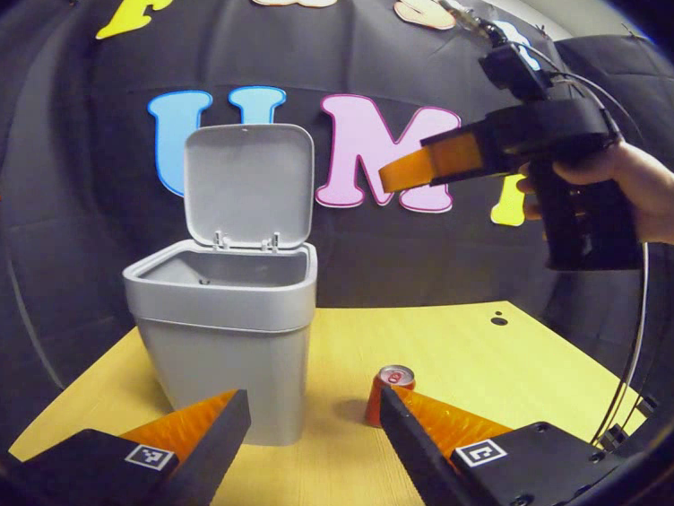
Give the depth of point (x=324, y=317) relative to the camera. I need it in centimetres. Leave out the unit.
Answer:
75.4
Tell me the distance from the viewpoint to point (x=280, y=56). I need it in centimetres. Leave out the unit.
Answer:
49.7
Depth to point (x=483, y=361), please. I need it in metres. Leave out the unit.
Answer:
0.557
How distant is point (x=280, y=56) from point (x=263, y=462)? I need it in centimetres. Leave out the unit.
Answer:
87.0
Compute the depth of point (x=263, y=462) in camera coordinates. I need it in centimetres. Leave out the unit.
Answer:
28.7
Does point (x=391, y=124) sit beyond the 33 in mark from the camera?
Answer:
No.
